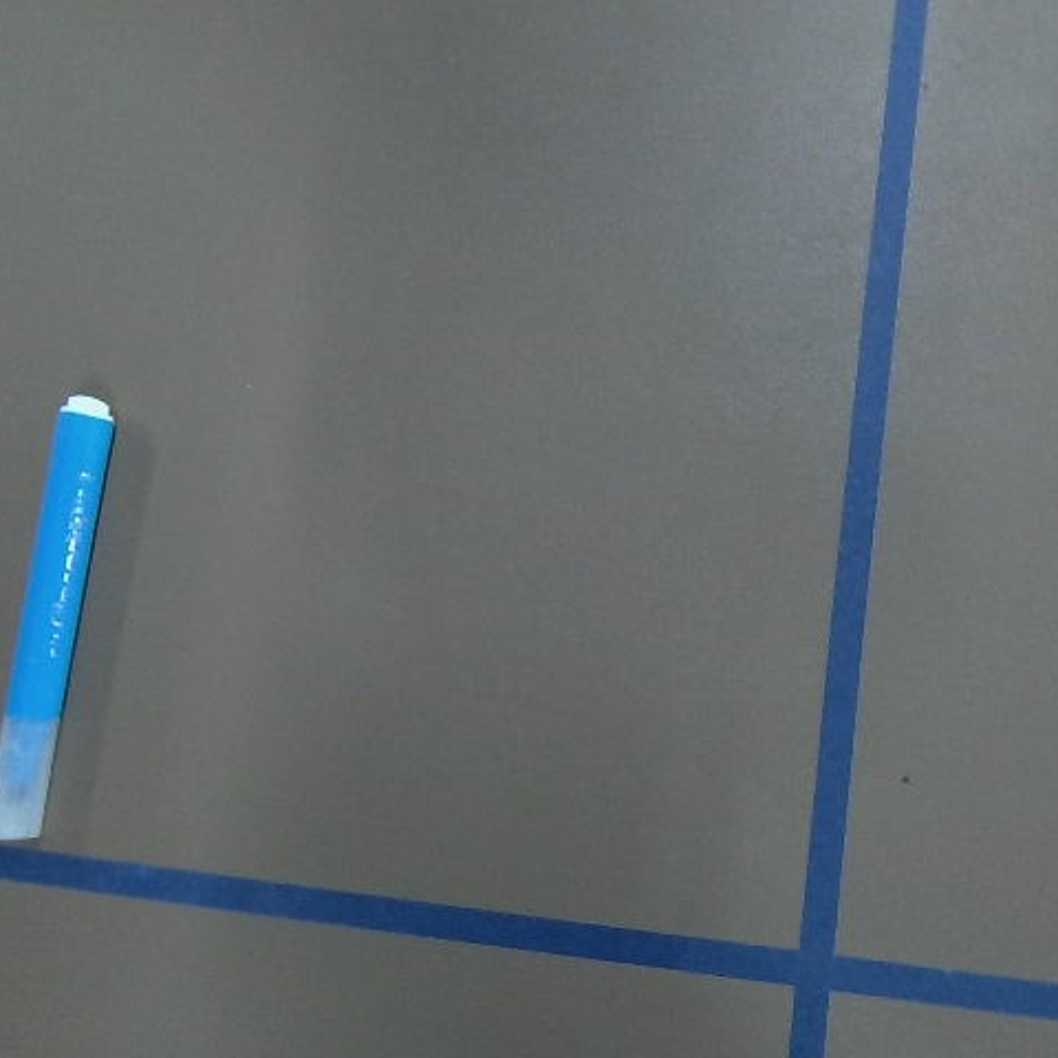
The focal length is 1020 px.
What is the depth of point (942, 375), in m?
0.316
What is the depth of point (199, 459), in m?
0.323
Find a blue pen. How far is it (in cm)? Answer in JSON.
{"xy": [82, 441], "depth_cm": 31.5}
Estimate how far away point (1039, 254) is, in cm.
31.9
